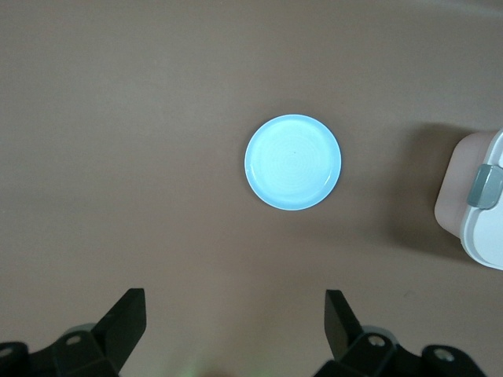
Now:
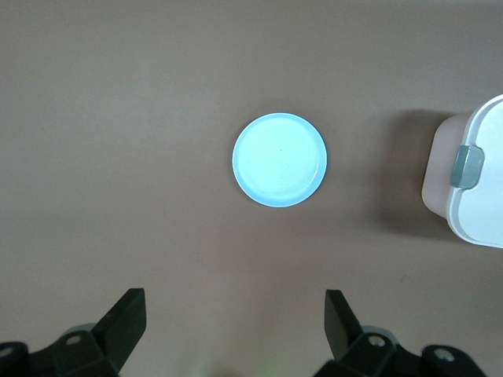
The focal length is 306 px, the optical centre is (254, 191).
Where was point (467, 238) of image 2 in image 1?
[480, 260]
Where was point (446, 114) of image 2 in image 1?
[468, 130]
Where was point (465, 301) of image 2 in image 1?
[469, 322]
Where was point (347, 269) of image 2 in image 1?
[351, 278]
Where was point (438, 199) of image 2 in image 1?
[453, 216]
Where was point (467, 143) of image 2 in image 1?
[489, 162]
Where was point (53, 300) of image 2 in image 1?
[53, 283]
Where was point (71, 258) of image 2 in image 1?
[74, 242]
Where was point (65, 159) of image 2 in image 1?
[76, 143]
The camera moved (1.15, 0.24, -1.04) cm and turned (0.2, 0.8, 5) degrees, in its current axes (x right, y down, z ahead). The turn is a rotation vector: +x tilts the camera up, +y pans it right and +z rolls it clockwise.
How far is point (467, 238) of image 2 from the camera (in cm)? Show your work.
In image 1: (480, 260)
Lens distortion: small
With the camera's turn undone = (480, 260) rotated by (-0.2, -0.8, -5) degrees = (479, 241)
Parallax in x = 479 - 467 = 12 px
Pixels from centre = 479 - 254 = 225 px
Depth = (focal length × move right - pixels from centre × move ahead) / parallax = (306 × 1.15 - 225 × (-1.04)) / 12 = (351.9 - (-234)) / 12 = 585.9 / 12 = 48.8 cm
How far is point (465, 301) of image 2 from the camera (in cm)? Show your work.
In image 1: (469, 322)
Lens distortion: small
With the camera's turn undone = (469, 322) rotated by (-0.2, -0.8, -5) degrees = (473, 303)
Parallax in x = 473 - 465 = 8 px, too small to triangulate
Depth by eye ≈ 66.5 cm
